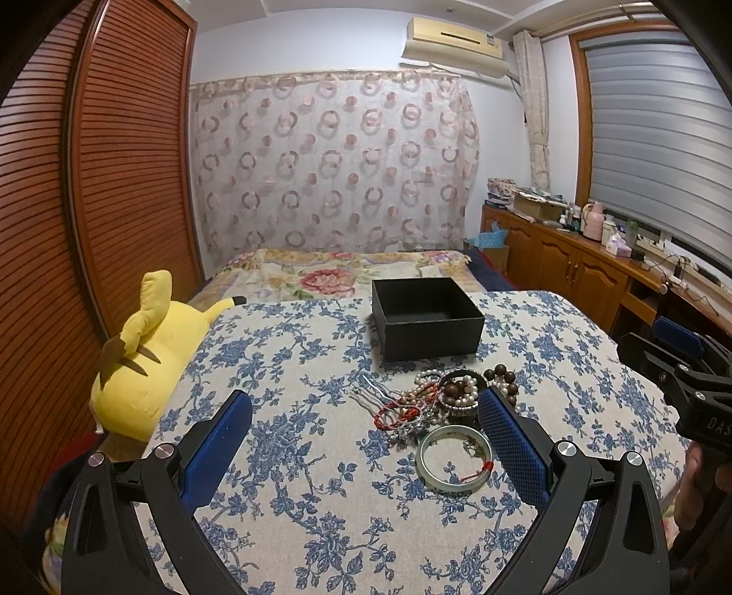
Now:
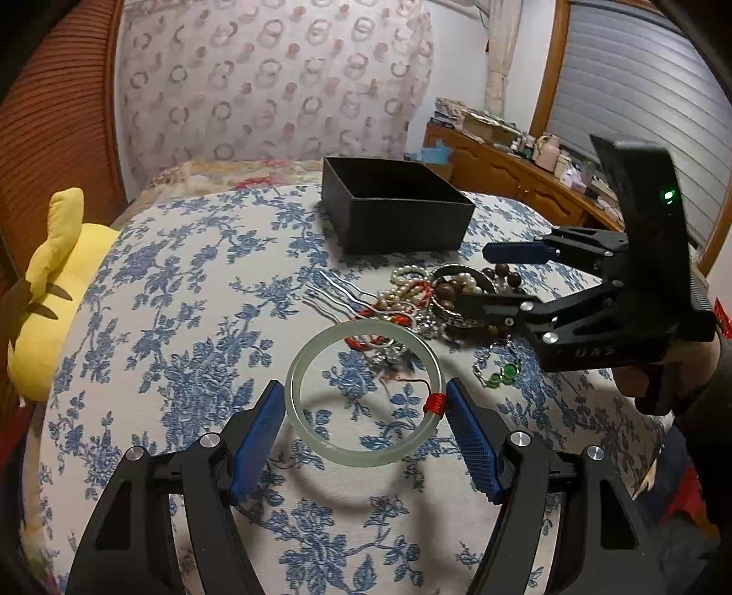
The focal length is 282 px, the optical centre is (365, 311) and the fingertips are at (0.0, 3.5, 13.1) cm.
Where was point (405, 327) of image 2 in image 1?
[415, 417]
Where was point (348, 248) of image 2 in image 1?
[386, 357]
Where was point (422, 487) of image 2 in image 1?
[406, 516]
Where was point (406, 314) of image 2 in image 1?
[417, 407]
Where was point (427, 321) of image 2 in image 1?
[429, 413]
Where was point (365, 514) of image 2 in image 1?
[365, 527]
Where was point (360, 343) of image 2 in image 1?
[383, 425]
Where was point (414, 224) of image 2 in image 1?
[436, 338]
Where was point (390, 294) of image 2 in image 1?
[410, 393]
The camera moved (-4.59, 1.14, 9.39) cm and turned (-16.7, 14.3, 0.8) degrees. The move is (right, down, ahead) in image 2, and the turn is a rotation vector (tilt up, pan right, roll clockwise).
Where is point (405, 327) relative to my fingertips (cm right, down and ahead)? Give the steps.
In image 1: (415, 417)
Lens distortion: small
Corrected for the turn = (415, 417) rotated by (16.7, -14.3, -0.8) degrees = (344, 329)
Parallax in x = 344 - 405 = -61 px
Pixels from centre = 344 - 365 = -21 px
Depth = (focal length × move right - pixels from centre × move ahead) / parallax = (282 × (-4.59) - (-21) × 9.39) / (-61) = (-1294.38 - (-197.19)) / (-61) = -1097.19 / (-61) = 18.0 cm
Right of the camera = (x - centre x) × depth / focal length = (405 - 365) × 18.0 / 282 = 2.6 cm
Down from the camera = (y - centre y) × depth / focal length = (327 - 311) × 18.0 / 282 = 1.0 cm
Offset = (right, down, depth) - fingertips = (2.6, 1.0, 18.0) - (0.0, 3.5, 13.1) = (2.6, -2.5, 4.9) cm
Between the fingers? no
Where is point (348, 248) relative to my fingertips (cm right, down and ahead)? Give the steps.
In image 1: (386, 357)
Lens distortion: small
Corrected for the turn = (386, 357) rotated by (16.7, -14.3, -0.8) degrees = (315, 274)
Parallax in x = 315 - 348 = -33 px
Pixels from centre = 315 - 365 = -50 px
Depth = (focal length × move right - pixels from centre × move ahead) / parallax = (282 × (-4.59) - (-50) × 9.39) / (-33) = (-1294.38 - (-469.5)) / (-33) = -824.88 / (-33) = 25.0 cm
Right of the camera ≈ -1.5 cm
Down from the camera ≈ -5.7 cm
Offset = (right, down, depth) - fingertips = (-1.5, -5.7, 25.0) - (0.0, 3.5, 13.1) = (-1.5, -9.2, 11.9) cm
Between the fingers? no
